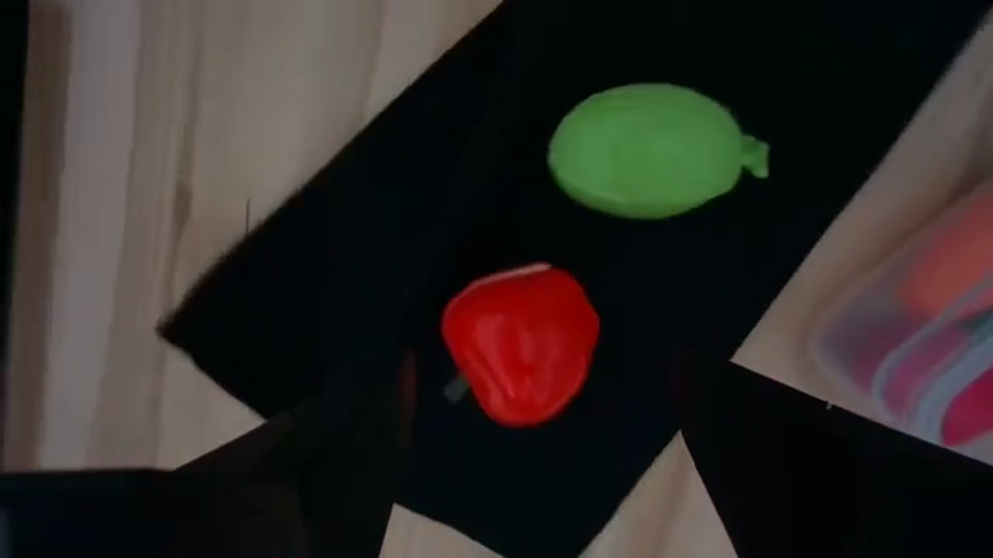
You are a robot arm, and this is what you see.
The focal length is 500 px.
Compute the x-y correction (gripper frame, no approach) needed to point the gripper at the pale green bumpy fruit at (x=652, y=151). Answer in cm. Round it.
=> Right: 4 cm, then up: 4 cm
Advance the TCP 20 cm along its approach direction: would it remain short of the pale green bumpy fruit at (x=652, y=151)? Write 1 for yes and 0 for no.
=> 0
